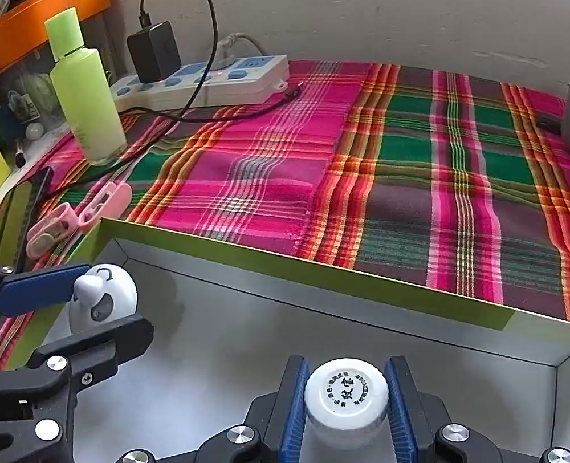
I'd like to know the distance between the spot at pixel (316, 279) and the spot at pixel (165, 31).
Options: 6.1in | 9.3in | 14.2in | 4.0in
14.2in
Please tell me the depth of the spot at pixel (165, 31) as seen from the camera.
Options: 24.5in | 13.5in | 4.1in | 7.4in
13.5in
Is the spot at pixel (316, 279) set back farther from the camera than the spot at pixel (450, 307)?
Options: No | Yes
Yes
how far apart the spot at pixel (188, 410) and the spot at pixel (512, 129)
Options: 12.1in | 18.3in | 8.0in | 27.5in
12.1in
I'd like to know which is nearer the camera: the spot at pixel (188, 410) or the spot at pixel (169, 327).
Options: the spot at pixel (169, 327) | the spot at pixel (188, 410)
the spot at pixel (188, 410)
